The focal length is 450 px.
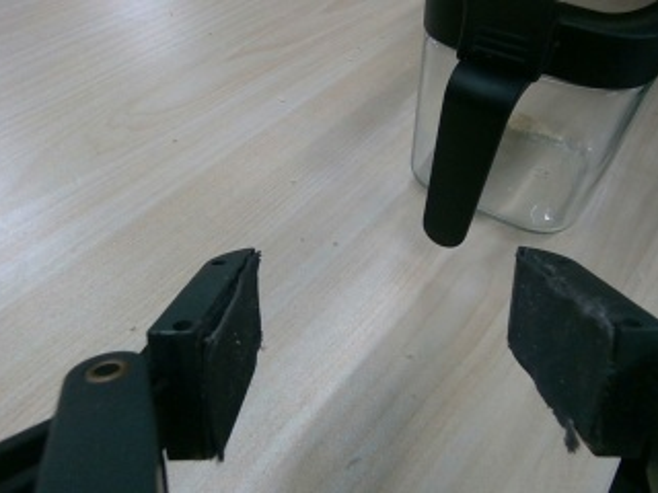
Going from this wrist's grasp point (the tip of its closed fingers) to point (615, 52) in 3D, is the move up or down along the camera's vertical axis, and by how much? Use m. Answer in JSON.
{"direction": "up", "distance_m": 0.057}

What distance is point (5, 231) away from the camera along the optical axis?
191 mm

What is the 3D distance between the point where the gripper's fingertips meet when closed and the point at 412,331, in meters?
0.049

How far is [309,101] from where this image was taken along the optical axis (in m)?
0.243

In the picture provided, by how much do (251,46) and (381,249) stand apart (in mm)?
183

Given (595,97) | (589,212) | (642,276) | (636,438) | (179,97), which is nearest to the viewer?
(636,438)

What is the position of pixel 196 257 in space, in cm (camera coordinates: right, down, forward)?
(-5.2, 0.4, 17.8)

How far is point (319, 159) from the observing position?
21.2cm

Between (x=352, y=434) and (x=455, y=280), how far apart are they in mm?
68

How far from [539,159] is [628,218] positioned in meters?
0.063

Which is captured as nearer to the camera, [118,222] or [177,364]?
[177,364]

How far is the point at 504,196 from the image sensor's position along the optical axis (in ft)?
0.548

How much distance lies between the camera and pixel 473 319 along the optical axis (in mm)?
155

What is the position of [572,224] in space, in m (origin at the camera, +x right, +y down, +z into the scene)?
(0.100, -0.009, 0.176)

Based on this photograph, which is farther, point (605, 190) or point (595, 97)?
point (605, 190)

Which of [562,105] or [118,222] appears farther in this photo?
[118,222]

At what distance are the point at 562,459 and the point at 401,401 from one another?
0.048 m

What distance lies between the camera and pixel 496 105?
11.5 cm

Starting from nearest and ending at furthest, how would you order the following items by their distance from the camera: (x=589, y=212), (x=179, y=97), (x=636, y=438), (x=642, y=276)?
(x=636, y=438)
(x=642, y=276)
(x=589, y=212)
(x=179, y=97)

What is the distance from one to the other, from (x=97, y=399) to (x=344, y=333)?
0.324ft

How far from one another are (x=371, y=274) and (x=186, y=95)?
0.159 m

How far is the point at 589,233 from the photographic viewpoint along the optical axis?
17.5 cm

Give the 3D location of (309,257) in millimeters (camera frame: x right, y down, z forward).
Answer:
(-7, 4, 176)

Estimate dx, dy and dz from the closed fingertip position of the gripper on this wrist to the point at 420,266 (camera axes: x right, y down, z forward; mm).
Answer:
(19, 1, 58)

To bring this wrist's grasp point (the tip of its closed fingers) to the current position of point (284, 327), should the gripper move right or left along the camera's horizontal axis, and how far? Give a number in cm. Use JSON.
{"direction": "left", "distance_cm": 3.1}

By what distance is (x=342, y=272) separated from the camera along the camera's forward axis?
0.171 metres

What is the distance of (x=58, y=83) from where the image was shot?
0.266 meters
